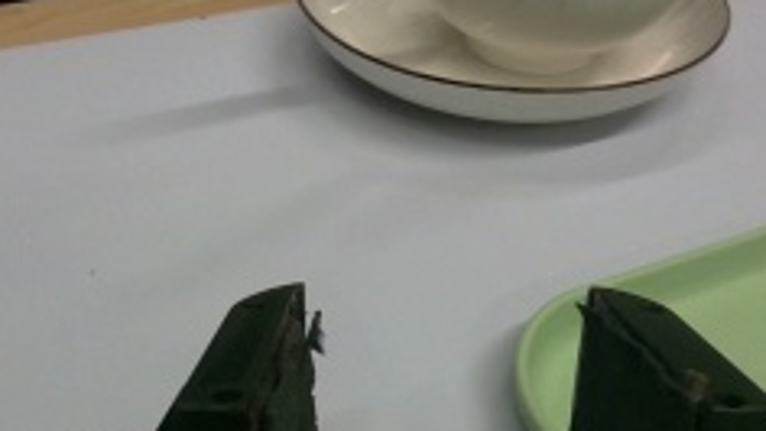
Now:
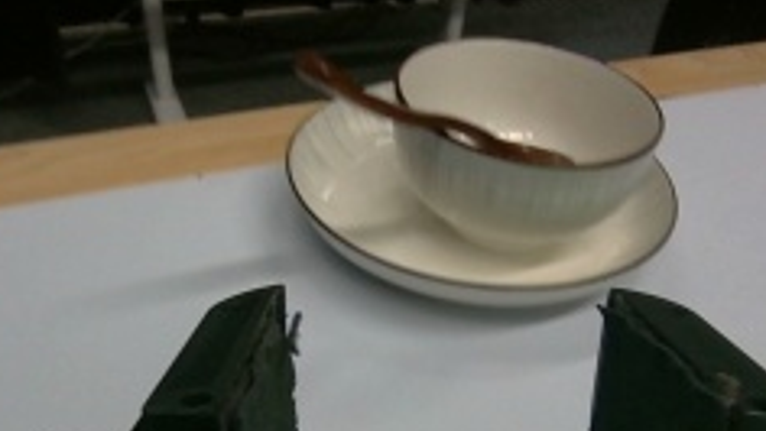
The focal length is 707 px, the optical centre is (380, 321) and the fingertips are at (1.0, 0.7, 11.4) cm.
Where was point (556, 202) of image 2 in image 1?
out of view
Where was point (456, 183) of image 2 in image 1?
out of view
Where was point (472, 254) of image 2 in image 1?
[501, 79]
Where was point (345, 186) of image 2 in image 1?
[360, 15]
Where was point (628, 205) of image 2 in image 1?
[674, 5]
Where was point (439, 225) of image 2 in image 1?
[467, 53]
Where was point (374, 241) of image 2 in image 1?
[393, 66]
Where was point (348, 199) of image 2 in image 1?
[364, 28]
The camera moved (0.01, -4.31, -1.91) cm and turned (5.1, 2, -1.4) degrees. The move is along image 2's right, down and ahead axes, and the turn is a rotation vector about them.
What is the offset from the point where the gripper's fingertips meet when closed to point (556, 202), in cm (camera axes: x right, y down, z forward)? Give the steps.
Match in image 1: out of view, so can't triangulate
Depth by eye ≈ 27.0 cm
Right of the camera = (x - centre x) · depth / focal length = (556 - 380) · 27.0 / 707 = 6.7 cm
Down from the camera = (y - centre y) · depth / focal length = (202 - 321) · 27.0 / 707 = -4.5 cm
Offset = (right, down, depth) - fingertips = (6.7, -4.5, 27.0) - (1.0, 0.7, 11.4) = (5.7, -5.2, 15.6) cm
Is that point where the fingertips would close? no
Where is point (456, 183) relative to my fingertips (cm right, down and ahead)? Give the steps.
Match in image 1: out of view, so can't triangulate
Depth by eye ≈ 27.6 cm
Right of the camera = (x - centre x) · depth / focal length = (456 - 380) · 27.6 / 707 = 3.0 cm
Down from the camera = (y - centre y) · depth / focal length = (183 - 321) · 27.6 / 707 = -5.4 cm
Offset = (right, down, depth) - fingertips = (3.0, -5.4, 27.6) - (1.0, 0.7, 11.4) = (2.0, -6.1, 16.2) cm
Is that point where the fingertips would close? no
